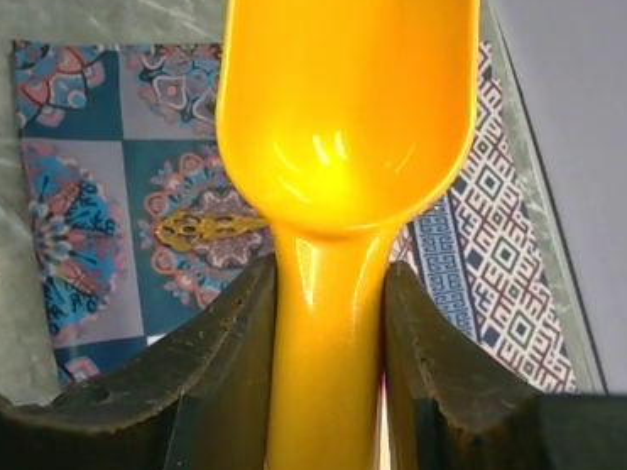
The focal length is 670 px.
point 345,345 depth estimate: 13 cm
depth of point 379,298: 14 cm
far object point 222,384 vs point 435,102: Point 435,102
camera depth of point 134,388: 8 cm
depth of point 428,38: 15 cm
